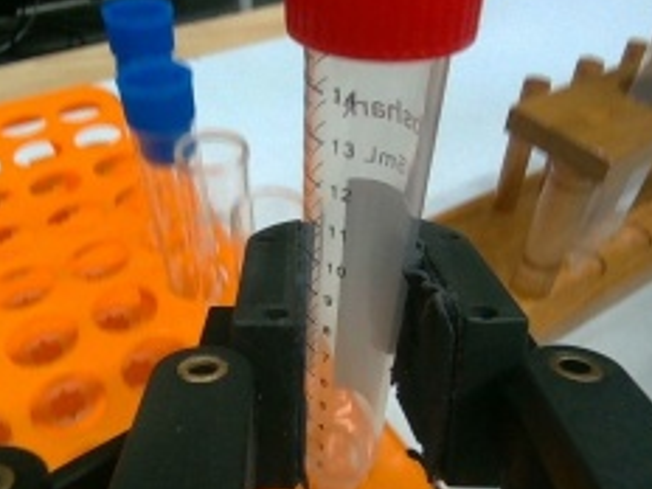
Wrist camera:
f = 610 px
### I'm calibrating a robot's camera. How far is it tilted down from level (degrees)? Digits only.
42

